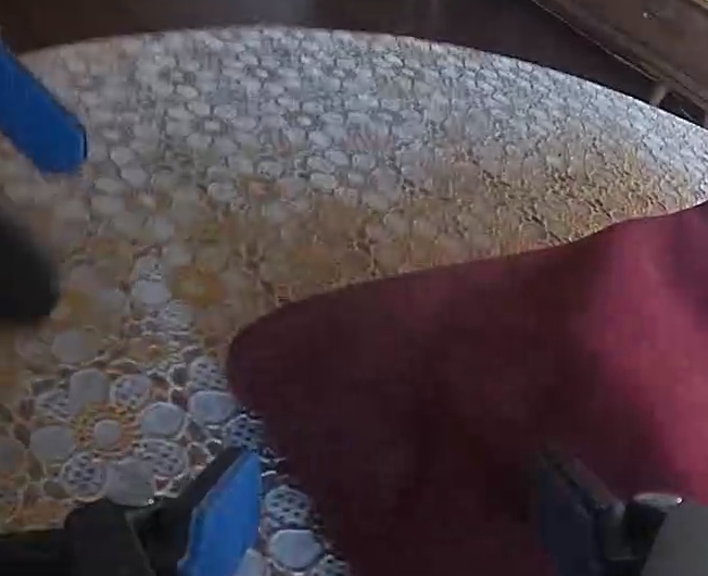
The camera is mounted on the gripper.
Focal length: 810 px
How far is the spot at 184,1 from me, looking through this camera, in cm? 181.2 centimeters
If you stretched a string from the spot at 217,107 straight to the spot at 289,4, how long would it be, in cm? 173.2 centimeters
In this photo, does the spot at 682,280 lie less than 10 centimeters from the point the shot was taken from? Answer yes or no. No
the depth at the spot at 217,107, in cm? 31.8 centimeters
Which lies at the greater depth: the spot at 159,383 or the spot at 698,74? The spot at 698,74
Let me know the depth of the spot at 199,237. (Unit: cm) 25.0 centimeters
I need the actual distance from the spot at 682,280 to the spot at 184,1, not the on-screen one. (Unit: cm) 176.7 centimeters
